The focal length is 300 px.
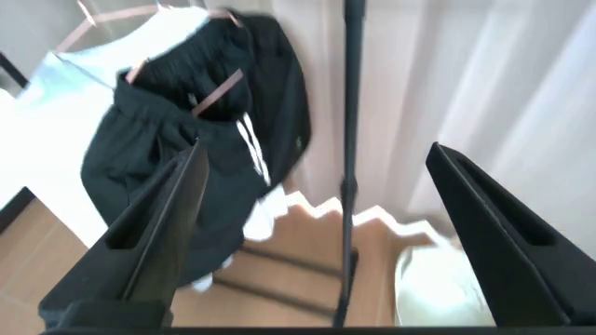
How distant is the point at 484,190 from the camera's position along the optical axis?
12.0 centimetres

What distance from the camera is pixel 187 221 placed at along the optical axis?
0.122m

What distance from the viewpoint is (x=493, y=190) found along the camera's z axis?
119 millimetres

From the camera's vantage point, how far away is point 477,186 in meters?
0.122

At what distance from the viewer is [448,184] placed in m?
0.138

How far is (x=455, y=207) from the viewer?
0.437 feet
